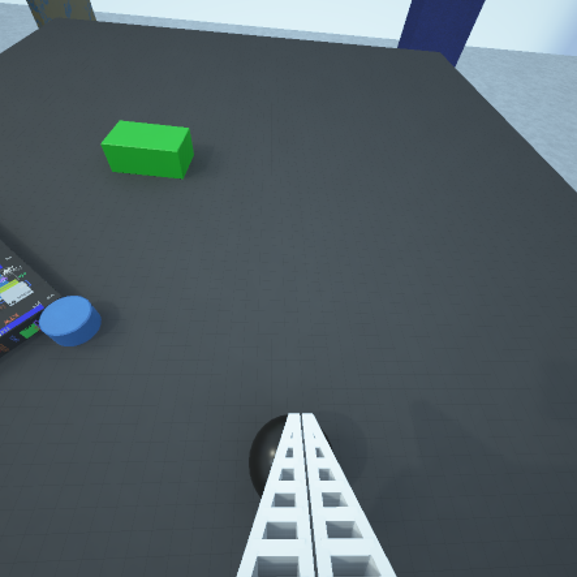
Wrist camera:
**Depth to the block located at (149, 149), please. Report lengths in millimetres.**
The range from the camera to the block located at (149, 149) is 379 millimetres.

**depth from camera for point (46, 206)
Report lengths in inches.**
The distance from the camera to point (46, 206) is 14.1 inches.

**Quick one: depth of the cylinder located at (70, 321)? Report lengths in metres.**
Measured from the camera, the cylinder located at (70, 321) is 0.249 metres away.

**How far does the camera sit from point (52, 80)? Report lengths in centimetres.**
The distance between the lens and point (52, 80) is 55.7 centimetres.

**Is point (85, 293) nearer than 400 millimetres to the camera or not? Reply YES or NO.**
YES

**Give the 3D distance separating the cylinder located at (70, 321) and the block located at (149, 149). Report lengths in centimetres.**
Between the cylinder located at (70, 321) and the block located at (149, 149), the distance is 24.3 centimetres.

